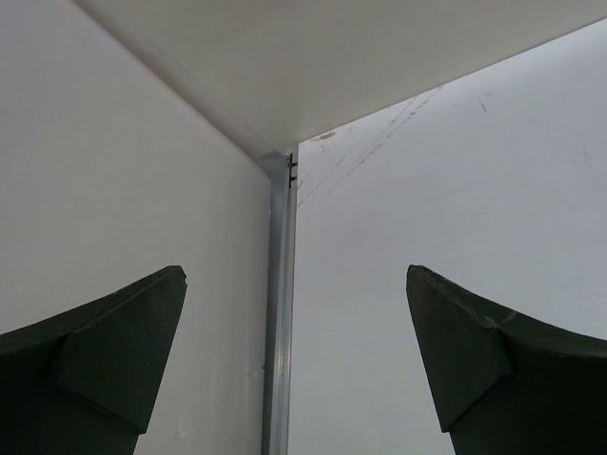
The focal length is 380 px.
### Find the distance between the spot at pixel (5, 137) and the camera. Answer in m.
roughly 0.346m

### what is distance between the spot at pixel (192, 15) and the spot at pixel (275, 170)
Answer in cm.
roughly 32.4cm

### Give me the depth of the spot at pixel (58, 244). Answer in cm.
roughly 36.3cm

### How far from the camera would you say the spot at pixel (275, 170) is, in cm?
roughly 73.3cm

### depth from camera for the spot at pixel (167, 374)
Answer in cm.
roughly 43.1cm

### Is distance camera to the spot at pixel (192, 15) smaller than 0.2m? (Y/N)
N

